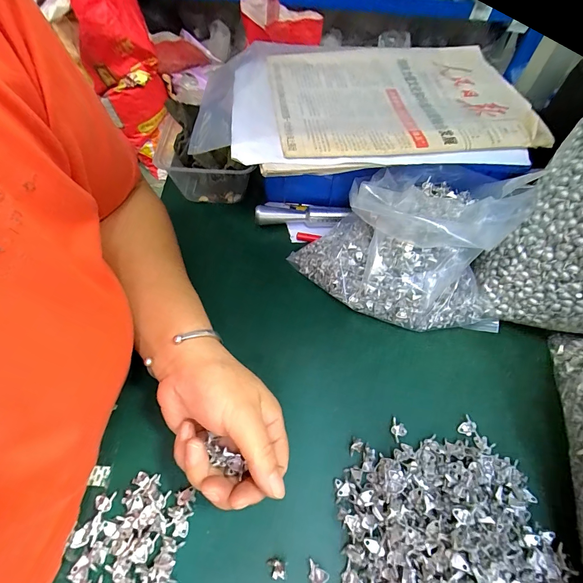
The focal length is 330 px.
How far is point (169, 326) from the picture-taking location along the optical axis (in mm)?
234

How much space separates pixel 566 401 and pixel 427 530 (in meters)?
0.159

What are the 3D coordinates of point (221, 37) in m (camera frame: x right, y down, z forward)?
(-0.391, -1.430, 1.838)

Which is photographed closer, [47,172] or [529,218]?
[47,172]

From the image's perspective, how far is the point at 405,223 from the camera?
0.957ft

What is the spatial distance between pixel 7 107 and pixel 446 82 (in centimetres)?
43.1

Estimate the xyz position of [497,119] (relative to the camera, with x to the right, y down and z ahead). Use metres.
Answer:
(0.216, -0.180, 0.344)

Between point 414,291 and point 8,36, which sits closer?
point 8,36

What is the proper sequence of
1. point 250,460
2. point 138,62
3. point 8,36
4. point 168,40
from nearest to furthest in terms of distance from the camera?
point 8,36 < point 250,460 < point 138,62 < point 168,40

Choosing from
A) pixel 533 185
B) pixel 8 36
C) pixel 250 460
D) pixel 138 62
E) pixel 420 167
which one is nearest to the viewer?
pixel 8 36

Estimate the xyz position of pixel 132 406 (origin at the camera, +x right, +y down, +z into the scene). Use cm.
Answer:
(-12.9, 9.4, 26.6)

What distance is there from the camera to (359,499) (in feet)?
0.762

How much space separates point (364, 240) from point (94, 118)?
0.838 ft

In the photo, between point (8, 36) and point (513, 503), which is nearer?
point (8, 36)

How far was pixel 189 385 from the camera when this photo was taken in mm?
213

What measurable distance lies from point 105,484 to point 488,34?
1857 mm

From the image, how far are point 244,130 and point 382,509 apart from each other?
34.9cm

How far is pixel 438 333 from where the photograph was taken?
321 millimetres

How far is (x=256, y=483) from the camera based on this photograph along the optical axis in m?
0.205

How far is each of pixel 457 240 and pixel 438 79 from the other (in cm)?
25.2

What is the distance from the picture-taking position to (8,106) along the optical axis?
14.5 centimetres

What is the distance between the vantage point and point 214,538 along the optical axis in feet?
0.735

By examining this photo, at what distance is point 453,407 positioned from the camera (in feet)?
0.927
